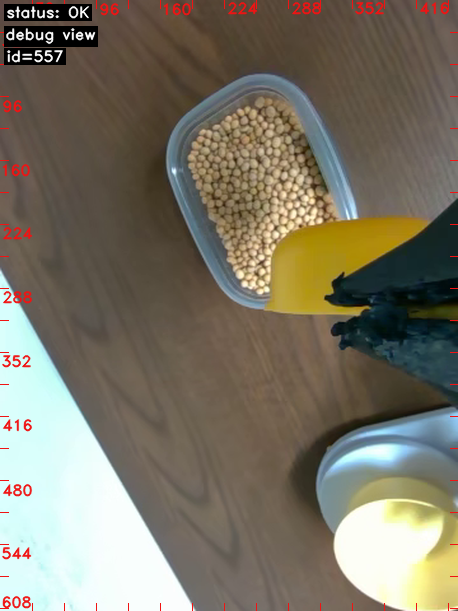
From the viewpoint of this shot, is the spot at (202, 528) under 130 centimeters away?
Yes
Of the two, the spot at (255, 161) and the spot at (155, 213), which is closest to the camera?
spot at (255, 161)
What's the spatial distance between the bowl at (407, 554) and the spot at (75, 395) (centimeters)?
41.4
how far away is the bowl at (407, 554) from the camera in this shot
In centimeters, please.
37.0
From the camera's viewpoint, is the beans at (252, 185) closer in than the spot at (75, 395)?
Yes
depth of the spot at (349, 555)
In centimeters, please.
35.1
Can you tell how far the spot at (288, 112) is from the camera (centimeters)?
29.7
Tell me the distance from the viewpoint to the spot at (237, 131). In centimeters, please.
31.8
